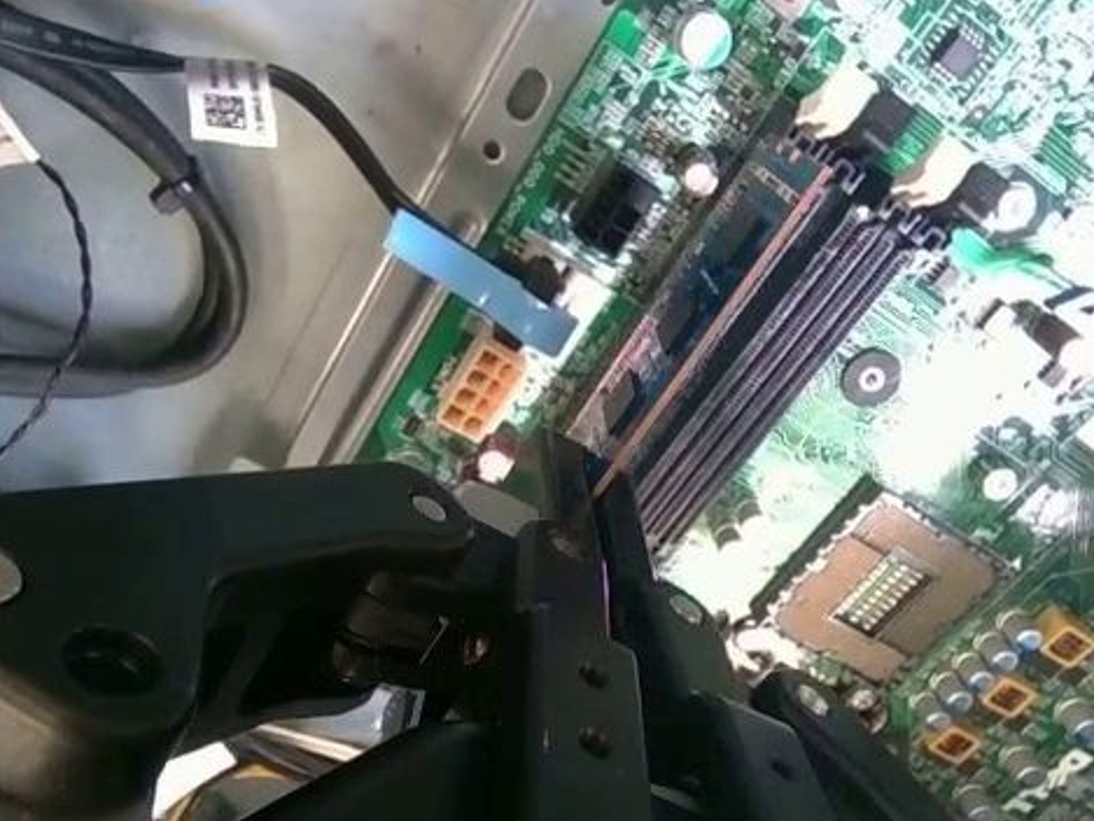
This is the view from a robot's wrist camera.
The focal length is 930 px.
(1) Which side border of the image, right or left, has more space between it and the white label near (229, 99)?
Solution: right
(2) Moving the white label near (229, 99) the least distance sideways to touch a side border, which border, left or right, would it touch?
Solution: left
